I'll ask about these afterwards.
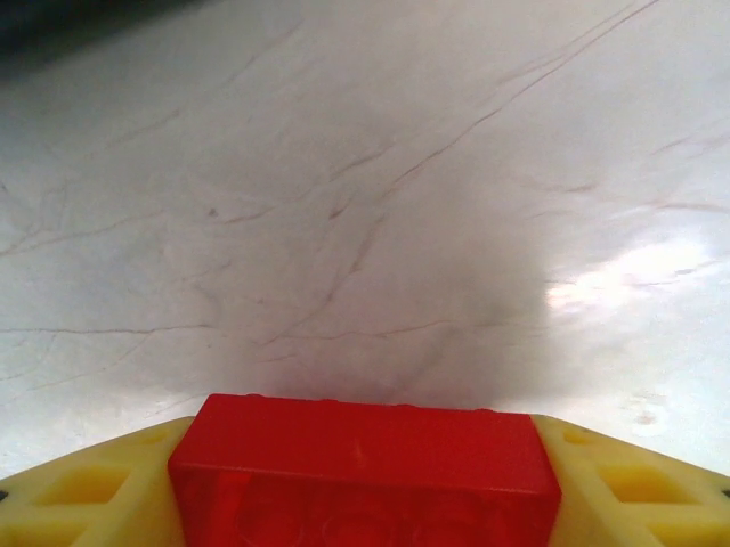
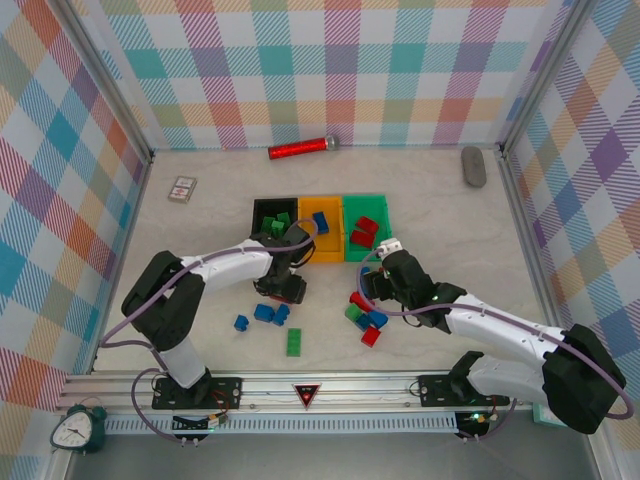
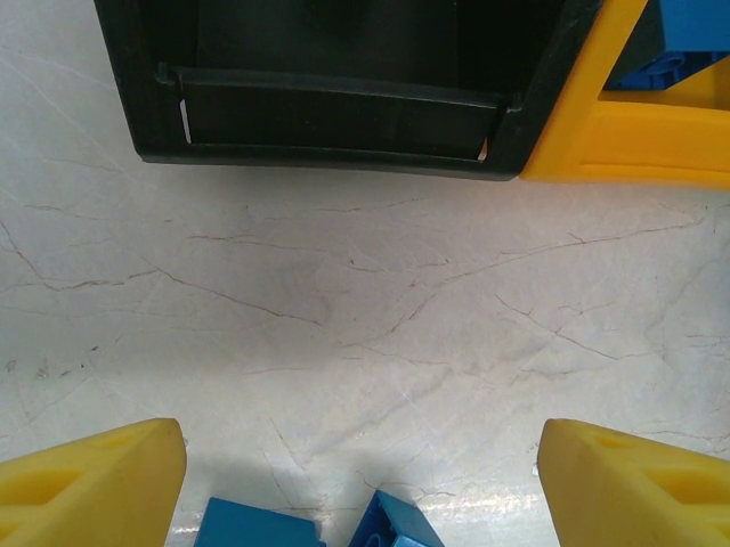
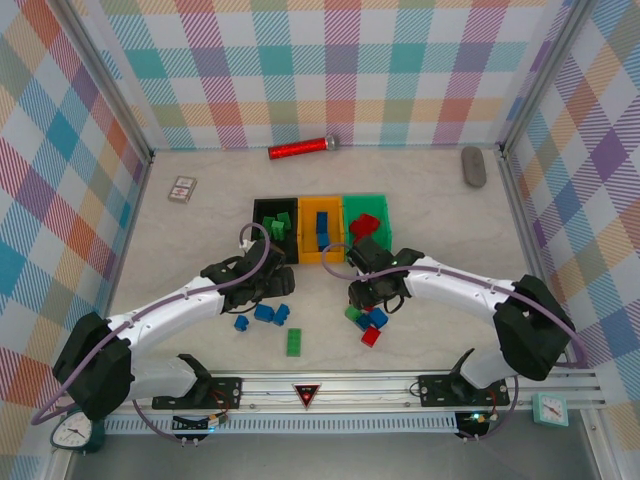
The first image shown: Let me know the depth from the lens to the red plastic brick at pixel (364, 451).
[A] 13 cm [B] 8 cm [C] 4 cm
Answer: B
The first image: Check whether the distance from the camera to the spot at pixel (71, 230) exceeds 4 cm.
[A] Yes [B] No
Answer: A
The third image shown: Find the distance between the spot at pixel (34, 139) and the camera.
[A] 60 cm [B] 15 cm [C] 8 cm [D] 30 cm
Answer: B
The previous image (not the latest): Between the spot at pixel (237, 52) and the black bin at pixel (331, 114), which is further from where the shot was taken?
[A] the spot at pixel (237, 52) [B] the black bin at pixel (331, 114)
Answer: A
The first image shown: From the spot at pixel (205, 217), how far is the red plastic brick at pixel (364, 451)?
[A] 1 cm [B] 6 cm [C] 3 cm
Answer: B
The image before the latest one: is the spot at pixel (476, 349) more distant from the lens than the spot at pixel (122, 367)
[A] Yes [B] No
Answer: A
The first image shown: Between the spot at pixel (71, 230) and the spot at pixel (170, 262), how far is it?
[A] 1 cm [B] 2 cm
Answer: B
